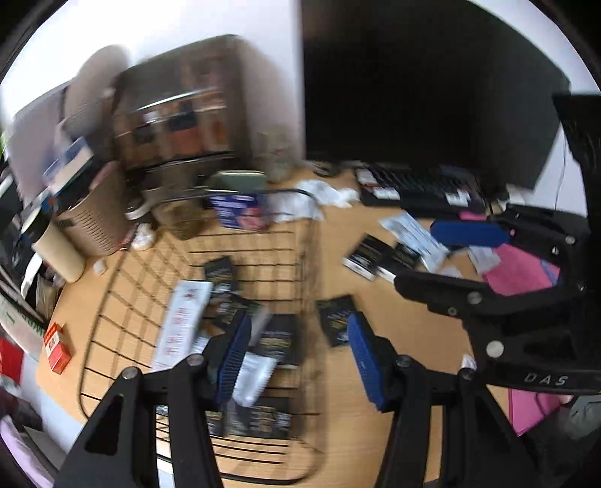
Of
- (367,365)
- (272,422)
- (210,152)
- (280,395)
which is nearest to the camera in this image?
(367,365)

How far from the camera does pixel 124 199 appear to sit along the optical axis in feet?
1.128

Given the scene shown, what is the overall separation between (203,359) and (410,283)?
0.313ft

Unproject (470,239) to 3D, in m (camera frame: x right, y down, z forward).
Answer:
(0.108, -0.010, 0.115)

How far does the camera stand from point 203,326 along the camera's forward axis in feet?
0.834

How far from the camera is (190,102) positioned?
256 mm

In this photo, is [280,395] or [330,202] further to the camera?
[330,202]

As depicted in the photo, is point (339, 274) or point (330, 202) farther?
point (330, 202)

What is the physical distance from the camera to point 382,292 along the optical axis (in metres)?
0.290

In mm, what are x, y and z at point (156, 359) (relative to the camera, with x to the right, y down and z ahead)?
(-156, 116, 202)

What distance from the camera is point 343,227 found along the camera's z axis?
36.7 centimetres

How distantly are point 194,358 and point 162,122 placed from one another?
0.361 m

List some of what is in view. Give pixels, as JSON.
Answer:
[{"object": "wire basket", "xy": [301, 233]}]

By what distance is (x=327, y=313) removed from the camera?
255 millimetres

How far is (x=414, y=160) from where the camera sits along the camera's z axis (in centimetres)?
31.2

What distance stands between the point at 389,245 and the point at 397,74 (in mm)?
243

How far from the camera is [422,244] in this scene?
313 millimetres

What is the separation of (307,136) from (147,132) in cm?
26.3
